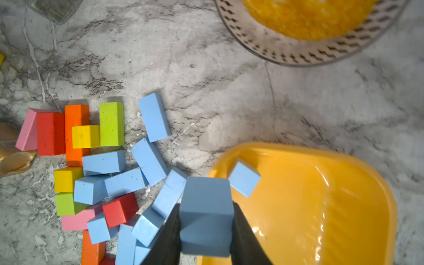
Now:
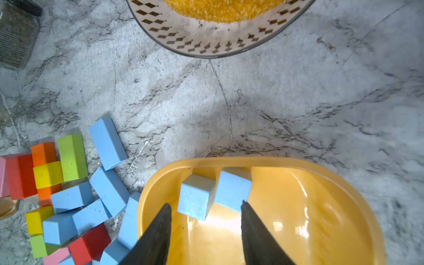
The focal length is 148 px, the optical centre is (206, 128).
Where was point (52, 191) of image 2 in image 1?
[82, 153]
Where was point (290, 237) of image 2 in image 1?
[307, 219]
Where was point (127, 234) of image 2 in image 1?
[163, 203]
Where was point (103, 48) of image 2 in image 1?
[162, 27]
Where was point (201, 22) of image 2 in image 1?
[267, 30]
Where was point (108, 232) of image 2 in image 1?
[137, 200]
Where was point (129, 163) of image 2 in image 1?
[171, 140]
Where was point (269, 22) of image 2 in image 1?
[329, 48]
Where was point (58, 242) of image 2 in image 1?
[90, 202]
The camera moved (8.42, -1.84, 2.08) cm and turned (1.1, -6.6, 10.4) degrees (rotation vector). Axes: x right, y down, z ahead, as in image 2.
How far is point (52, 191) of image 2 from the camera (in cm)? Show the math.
Same point in image 1: (82, 153)
Lens distortion: small
Without the rotation = (82, 153) rotated by (-1.1, 6.6, -10.4) degrees = (114, 173)
Parallax in x = 114 − 52 = 62 px
Pixels from centre = 114 − 206 = -92 px
Depth = (focal length × move right − pixels from centre × move ahead) ÷ parallax = (148 × 8.42 − (-92) × 2.08) ÷ 62 = (1246.16 − (-191.36)) ÷ 62 = 1437.52 ÷ 62 = 23.2 cm
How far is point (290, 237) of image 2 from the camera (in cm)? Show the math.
Same point in image 1: (307, 219)
Lens distortion: small, but non-square pixels can throw off triangulation
Depth ≈ 15.2 cm
